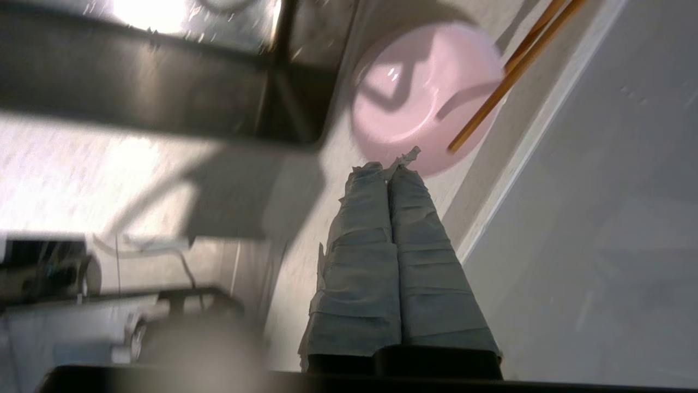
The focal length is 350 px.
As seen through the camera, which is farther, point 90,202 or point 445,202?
point 445,202

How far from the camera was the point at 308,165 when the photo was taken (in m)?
0.308

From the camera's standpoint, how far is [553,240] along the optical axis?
11.47 inches

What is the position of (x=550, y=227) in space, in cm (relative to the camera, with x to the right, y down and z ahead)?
(16.9, 2.5, 29.5)

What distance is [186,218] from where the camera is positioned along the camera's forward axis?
0.297 metres

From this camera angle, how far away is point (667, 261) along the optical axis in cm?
22.0

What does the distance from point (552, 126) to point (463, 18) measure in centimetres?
12.1

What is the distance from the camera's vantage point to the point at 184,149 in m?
0.266

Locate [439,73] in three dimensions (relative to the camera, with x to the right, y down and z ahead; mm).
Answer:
(73, -101, 288)

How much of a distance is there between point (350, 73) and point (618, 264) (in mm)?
238

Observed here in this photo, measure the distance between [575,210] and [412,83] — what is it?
164mm

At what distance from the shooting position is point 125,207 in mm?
277

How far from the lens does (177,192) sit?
0.927 feet

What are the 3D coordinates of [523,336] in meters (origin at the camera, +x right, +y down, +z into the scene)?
(0.153, 0.122, 0.308)

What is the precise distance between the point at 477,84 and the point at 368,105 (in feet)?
0.301

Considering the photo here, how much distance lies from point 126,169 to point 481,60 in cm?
28.8

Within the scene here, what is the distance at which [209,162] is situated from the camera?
27.8 centimetres

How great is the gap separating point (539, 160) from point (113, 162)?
34.4cm

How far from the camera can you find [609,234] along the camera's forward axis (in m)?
0.252
